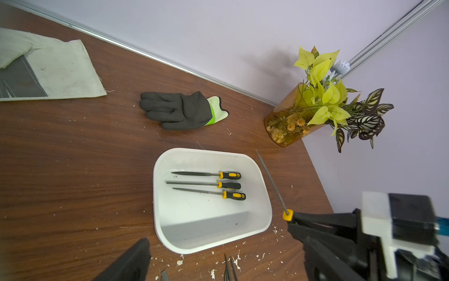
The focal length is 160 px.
To bring the tool in line with the storage box at (211, 219), nudge it left.
Along the gripper's pointing direction, the storage box at (211, 219) lies ahead of the fingertips by 17.4 cm.
